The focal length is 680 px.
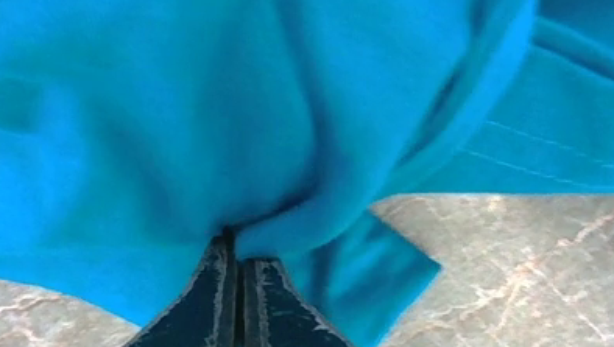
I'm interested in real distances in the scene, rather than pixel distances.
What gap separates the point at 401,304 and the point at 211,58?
7.2 centimetres

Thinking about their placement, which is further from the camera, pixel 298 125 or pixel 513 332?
pixel 513 332

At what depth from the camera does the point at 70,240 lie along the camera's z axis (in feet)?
0.471

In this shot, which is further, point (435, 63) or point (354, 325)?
point (354, 325)

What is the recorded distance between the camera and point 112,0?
0.131m

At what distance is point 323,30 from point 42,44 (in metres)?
0.057

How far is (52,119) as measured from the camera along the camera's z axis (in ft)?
0.454

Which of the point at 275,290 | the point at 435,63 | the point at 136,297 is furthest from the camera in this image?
the point at 136,297

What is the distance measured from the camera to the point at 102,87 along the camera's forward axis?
137 mm

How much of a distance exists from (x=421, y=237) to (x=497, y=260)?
0.019 meters

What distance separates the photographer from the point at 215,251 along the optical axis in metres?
0.132

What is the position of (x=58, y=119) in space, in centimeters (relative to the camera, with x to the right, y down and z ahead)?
(-5.3, -1.2, 13.8)

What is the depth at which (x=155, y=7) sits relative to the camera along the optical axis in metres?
0.132

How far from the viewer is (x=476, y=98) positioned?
136 millimetres

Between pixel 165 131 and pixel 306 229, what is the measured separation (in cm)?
3.6

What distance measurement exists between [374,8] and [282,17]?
0.060ft

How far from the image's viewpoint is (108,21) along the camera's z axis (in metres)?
0.132

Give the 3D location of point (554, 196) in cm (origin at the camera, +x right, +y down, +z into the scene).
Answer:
(5.7, 0.5, 16.0)

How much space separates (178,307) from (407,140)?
0.192 ft

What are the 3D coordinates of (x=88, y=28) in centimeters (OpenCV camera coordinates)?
(-4.4, -2.9, 13.2)

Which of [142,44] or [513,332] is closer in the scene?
[142,44]

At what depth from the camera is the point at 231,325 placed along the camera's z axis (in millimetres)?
94

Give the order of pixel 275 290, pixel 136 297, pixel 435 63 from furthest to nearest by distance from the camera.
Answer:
1. pixel 136 297
2. pixel 435 63
3. pixel 275 290
